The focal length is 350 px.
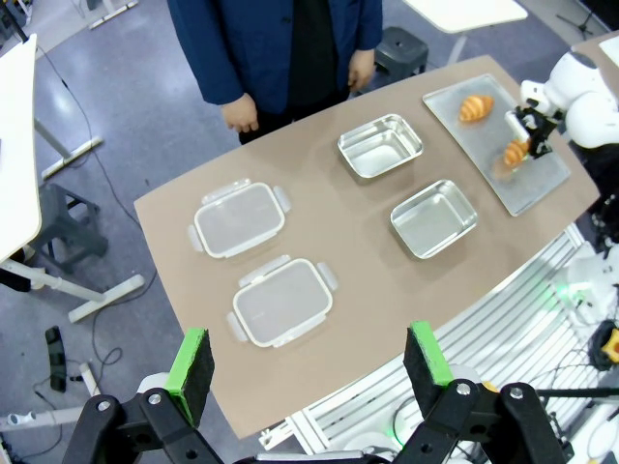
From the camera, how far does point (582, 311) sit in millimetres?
789

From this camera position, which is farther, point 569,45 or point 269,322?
point 569,45

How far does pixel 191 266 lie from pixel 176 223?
11.1cm

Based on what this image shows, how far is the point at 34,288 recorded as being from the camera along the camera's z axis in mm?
1611

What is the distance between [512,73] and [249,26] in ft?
7.847

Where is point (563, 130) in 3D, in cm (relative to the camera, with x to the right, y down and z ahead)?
(184.6, -77.2, 199.2)

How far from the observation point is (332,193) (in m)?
0.795

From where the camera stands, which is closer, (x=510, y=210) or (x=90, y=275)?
(x=510, y=210)

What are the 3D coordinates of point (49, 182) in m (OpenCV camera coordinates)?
(-1.686, -0.358, 1.821)

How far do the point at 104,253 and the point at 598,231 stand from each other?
3006 mm

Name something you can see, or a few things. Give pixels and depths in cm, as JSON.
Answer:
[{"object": "croissant", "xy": [476, 107], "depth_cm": 84.2}]

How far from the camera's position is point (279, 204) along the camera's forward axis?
2.559ft

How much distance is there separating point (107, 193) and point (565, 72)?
211.1 cm

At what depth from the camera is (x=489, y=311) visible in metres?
0.842

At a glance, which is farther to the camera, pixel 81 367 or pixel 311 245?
pixel 81 367

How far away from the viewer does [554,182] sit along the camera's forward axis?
818 millimetres

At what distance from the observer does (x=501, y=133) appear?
0.867 m

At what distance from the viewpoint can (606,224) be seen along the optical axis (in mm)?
1675
